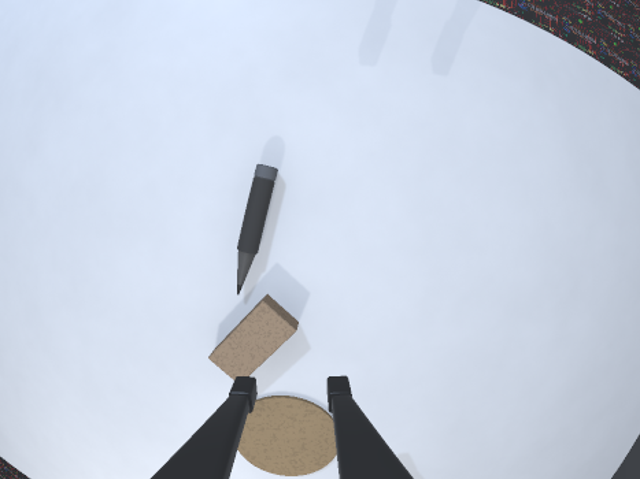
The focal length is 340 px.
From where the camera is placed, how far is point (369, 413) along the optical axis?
0.889 feet

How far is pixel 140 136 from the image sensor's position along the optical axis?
0.246 m

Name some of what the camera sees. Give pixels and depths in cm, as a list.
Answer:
- coaster [288, 437]: 27.1 cm
- box [254, 338]: 24.3 cm
- marker [254, 219]: 23.6 cm

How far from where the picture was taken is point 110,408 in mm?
279

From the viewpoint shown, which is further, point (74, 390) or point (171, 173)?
point (74, 390)

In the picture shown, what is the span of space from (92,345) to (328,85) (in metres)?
0.319

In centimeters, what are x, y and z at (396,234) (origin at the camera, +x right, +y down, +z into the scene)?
(5.8, -0.4, 25.2)

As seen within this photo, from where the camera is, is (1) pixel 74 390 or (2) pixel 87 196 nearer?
(2) pixel 87 196

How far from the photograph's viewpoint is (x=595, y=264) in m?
0.251

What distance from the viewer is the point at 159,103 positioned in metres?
0.242

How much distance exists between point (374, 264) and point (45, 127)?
0.335 metres

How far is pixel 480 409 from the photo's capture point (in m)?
0.270

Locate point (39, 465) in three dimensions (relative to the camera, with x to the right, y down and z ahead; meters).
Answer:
(-0.417, 0.343, 0.303)

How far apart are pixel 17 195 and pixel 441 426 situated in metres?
0.484

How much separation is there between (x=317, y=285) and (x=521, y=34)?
28.4cm

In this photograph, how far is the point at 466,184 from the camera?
0.806 ft

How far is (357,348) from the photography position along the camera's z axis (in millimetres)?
263
